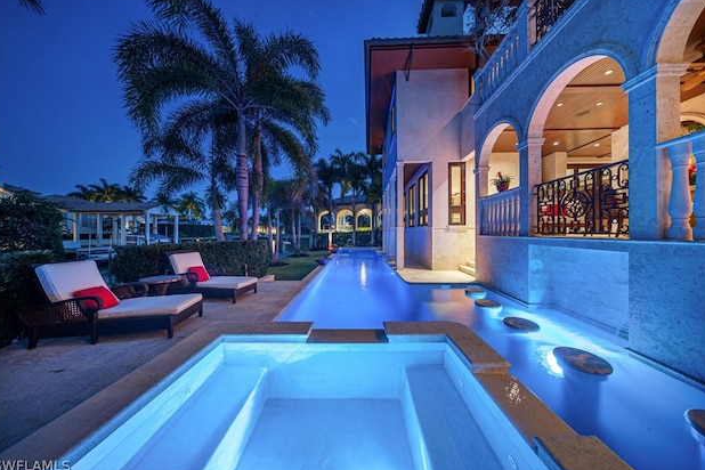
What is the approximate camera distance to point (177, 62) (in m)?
7.63

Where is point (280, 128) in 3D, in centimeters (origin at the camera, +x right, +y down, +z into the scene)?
(-267, -396, 986)

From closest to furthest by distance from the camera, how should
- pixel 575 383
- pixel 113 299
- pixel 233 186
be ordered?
pixel 575 383 < pixel 113 299 < pixel 233 186

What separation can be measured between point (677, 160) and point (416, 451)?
13.7 ft

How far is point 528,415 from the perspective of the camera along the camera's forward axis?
194 cm

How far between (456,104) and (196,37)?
29.8ft

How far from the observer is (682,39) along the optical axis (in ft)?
9.87

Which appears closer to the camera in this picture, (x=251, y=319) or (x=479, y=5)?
(x=251, y=319)

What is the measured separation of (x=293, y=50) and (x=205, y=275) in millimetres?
7324

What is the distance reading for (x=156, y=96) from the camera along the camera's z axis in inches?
280

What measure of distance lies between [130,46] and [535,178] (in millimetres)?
10531

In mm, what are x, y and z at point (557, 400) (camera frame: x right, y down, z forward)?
(2020, 1633, 2618)

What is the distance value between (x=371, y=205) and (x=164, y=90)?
21582 mm

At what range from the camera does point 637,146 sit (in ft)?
10.9

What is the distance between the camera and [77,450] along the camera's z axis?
1.71 m

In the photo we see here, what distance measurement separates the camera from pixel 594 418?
2.40 meters

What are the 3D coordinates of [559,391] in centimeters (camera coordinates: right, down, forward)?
(216, 163, 277)

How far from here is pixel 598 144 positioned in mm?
8898

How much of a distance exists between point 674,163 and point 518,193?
9.73 feet

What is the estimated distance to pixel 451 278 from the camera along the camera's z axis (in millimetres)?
8520

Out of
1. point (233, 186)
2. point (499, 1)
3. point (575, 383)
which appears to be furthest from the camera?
point (233, 186)

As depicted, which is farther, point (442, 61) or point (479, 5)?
point (442, 61)

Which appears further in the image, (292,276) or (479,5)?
(292,276)
